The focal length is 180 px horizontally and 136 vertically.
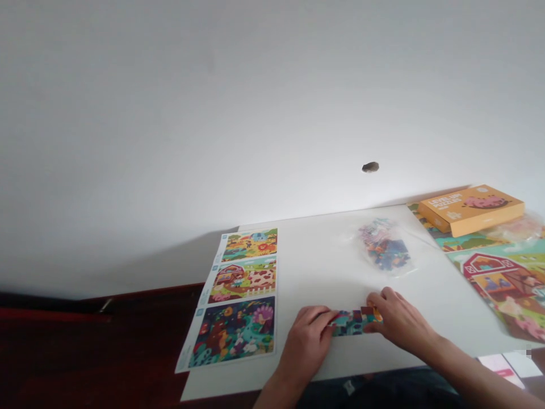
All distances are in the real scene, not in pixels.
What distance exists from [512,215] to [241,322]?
72.6cm

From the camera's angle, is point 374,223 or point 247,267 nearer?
point 374,223

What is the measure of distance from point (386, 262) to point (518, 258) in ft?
1.016

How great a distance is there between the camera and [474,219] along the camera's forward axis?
311 millimetres

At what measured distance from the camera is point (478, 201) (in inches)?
13.06

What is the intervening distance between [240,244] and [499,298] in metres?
0.642

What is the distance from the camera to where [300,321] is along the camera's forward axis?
31.6 cm

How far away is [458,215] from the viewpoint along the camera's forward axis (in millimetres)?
330

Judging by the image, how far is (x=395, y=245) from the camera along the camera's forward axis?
0.377m

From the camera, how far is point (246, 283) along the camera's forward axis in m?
0.474

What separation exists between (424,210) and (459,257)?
6.96 inches

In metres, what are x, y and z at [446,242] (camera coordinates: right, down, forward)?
(0.444, 0.135, 0.350)

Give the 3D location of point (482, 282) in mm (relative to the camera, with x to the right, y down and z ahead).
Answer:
(438, 226, 264)

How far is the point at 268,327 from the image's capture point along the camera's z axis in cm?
38.2

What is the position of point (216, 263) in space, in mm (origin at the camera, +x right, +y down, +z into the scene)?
(-139, 209, 553)

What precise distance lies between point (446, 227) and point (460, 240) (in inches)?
2.56

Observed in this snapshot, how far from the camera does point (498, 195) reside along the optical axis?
318 millimetres

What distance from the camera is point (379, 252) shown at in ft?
1.268

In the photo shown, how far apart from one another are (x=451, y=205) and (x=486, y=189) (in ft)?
0.462

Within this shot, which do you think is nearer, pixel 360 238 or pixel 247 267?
pixel 360 238

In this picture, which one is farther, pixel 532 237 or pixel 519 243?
pixel 519 243
